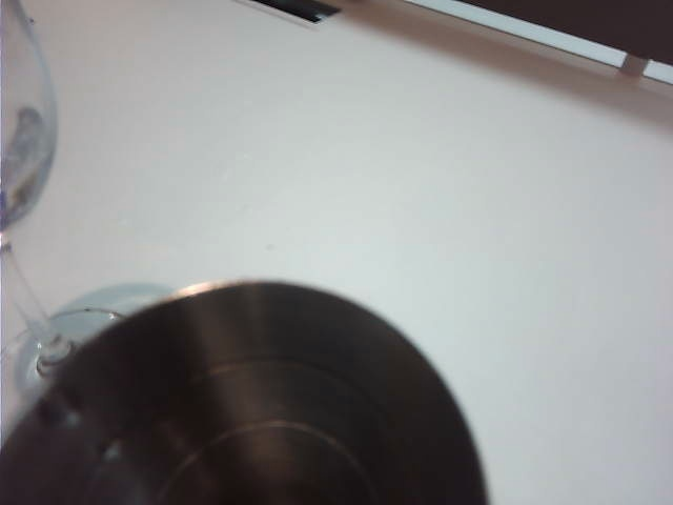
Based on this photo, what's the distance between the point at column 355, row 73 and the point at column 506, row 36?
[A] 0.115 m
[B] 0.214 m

B

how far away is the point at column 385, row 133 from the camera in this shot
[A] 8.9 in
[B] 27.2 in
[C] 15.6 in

C

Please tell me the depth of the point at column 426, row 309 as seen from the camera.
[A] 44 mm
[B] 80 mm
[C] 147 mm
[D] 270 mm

D

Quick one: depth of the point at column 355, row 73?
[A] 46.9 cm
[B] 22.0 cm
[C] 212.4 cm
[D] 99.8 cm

A

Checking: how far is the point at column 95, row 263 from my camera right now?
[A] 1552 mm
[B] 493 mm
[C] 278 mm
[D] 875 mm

C

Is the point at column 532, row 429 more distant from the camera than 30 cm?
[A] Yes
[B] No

B

